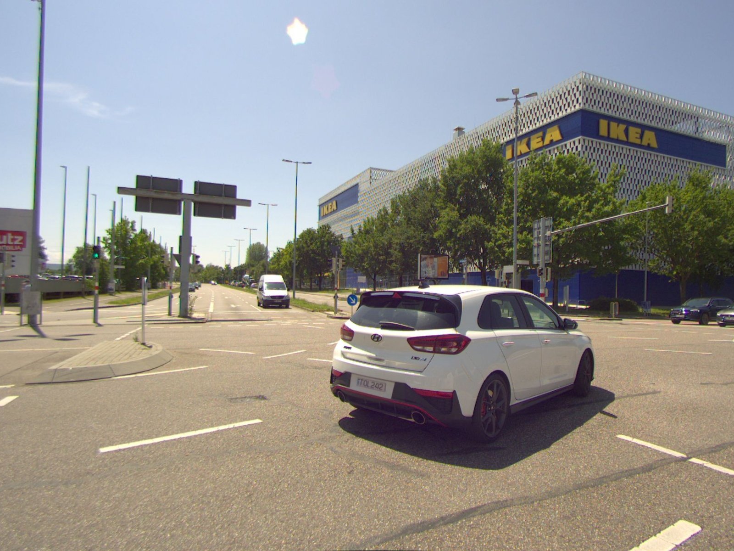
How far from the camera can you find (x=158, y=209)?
2308cm

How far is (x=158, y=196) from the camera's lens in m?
23.1

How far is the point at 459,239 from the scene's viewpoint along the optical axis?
2020 inches

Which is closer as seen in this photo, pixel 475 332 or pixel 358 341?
pixel 358 341

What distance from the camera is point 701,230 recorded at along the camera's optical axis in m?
40.4

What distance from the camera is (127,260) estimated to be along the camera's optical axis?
6531 cm

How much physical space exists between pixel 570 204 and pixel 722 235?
1271 cm

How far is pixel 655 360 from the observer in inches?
359

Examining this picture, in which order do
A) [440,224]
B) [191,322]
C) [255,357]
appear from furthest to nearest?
[440,224] → [191,322] → [255,357]

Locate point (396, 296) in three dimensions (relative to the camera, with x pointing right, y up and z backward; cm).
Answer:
(26, -18, -391)

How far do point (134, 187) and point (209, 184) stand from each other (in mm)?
3508

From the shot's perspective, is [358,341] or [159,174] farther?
[159,174]

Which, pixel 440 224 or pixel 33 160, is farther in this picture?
pixel 440 224

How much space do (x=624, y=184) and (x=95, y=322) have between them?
6467cm

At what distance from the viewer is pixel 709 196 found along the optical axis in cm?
3896

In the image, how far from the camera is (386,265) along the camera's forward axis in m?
75.3

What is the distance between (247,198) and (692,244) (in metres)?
40.5

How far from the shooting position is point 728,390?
6409mm

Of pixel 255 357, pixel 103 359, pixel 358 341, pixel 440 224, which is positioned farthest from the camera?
pixel 440 224

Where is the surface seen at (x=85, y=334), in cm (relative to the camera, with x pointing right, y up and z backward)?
(-790, -158, -1295)

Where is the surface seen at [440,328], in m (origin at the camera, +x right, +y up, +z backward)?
(0.64, -0.45, -3.91)

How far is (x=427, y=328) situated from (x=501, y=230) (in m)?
43.7

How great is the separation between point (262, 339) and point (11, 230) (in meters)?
27.9
